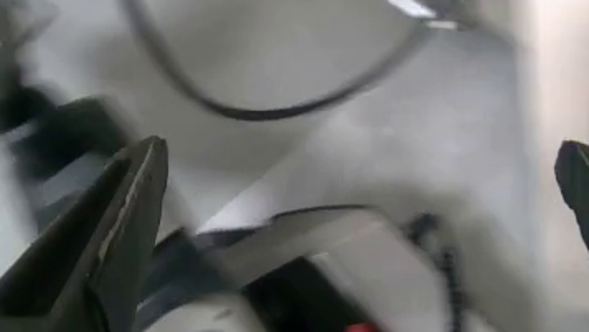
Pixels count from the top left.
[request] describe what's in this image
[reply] A blurry wrist-cam view between two dark gripper fingers, showing a pale grey surface with a curved dark cable and some black and whitish objects near the bottom.
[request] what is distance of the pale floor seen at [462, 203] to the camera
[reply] Depth: 0.876 meters.
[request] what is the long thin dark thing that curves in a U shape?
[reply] It looks like a cable or cord.
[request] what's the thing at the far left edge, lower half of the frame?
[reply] a dark gripper finger
